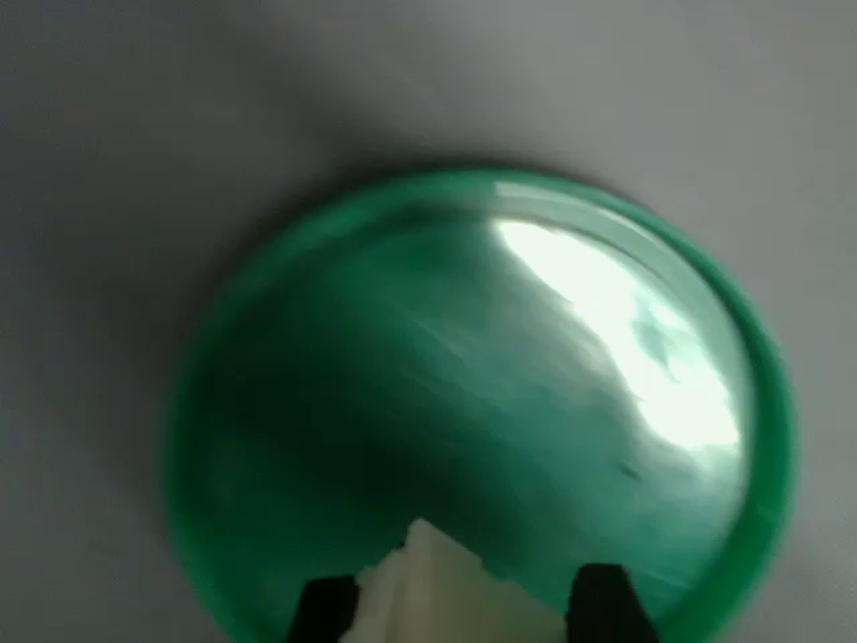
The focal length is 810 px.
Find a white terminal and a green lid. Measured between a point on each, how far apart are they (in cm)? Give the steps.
White terminal: pixel (423, 590), depth: about 9.4 cm
Green lid: pixel (484, 403), depth: about 12.2 cm
Gap in the image plane: about 2.1 cm
Depth gap = 12.2 - 9.4 = 2.8 cm
Distance = sqrt(gap in the image plane^2 + depth gap^2) = sqrt(2.1^2 + 2.8^2) = 3.5 cm
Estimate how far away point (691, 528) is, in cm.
13.1
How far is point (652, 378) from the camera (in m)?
0.122
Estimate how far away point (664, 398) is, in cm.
12.3
